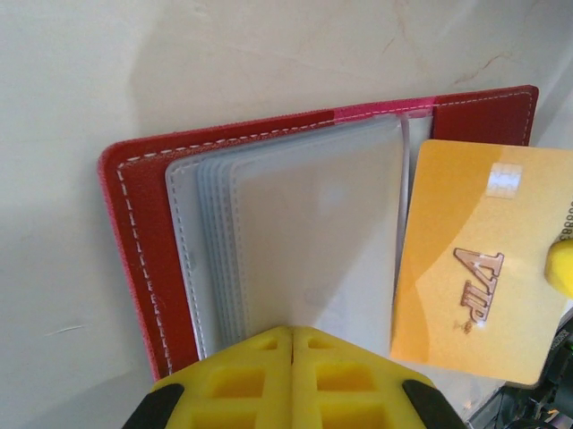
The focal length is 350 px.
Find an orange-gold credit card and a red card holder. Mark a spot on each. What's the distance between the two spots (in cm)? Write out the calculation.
Orange-gold credit card: pixel (478, 310), depth ≈ 12.0 cm
Red card holder: pixel (494, 115), depth ≈ 13.1 cm
Offset across the image ≈ 7.1 cm
Depth offset = 13.1 - 12.0 = 1.1 cm
Straight-line distance = √(offset across the image² + depth offset²) = √(7.1² + 1.1²) = 7.2 cm
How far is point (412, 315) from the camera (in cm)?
12.8
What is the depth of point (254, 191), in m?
0.073
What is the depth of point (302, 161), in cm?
7.9
